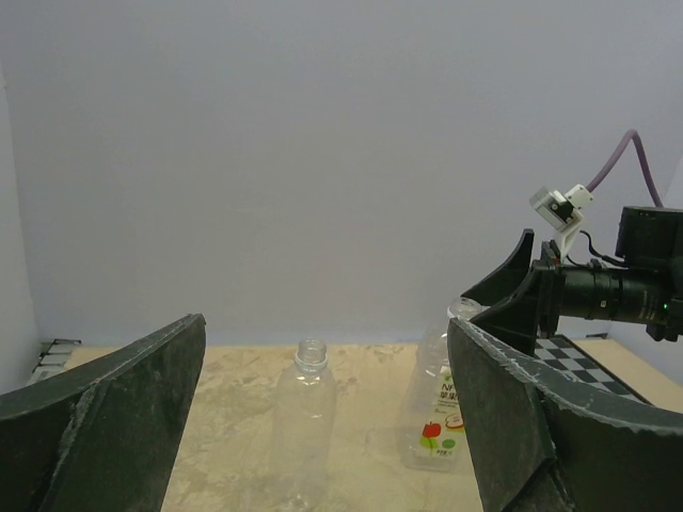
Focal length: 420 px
Input: If a zoomed-in crop is centered on the short bottle at column 430, row 420 and I want it on the shorter bottle at column 306, row 386 instead, which way do I slide the crop, left or right?
Output: left
Input: If the shorter bottle at column 306, row 386 is pushed straight away from the short bottle at column 430, row 420, which way does the shorter bottle at column 306, row 386 slide in the image, right or left?
Output: left
